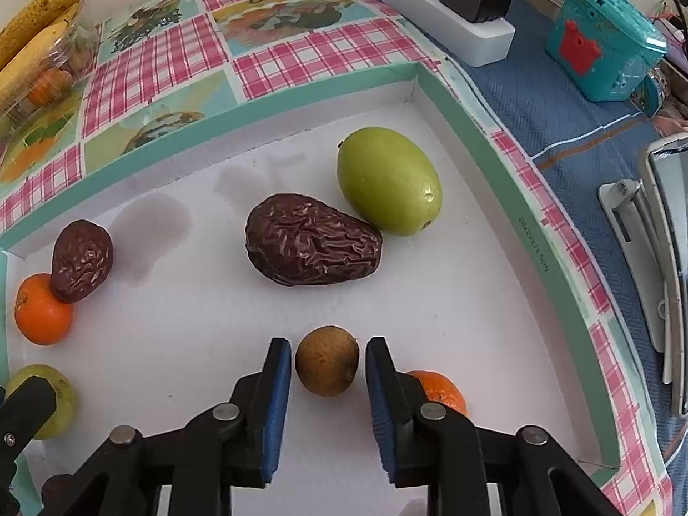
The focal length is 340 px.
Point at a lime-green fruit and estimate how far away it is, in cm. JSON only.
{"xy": [389, 180], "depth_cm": 12.6}
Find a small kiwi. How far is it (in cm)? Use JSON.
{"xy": [327, 354], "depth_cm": 11.5}
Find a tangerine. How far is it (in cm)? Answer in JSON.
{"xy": [44, 319], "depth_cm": 12.4}
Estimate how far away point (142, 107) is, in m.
0.189
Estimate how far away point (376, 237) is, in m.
0.135
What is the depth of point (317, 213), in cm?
12.8
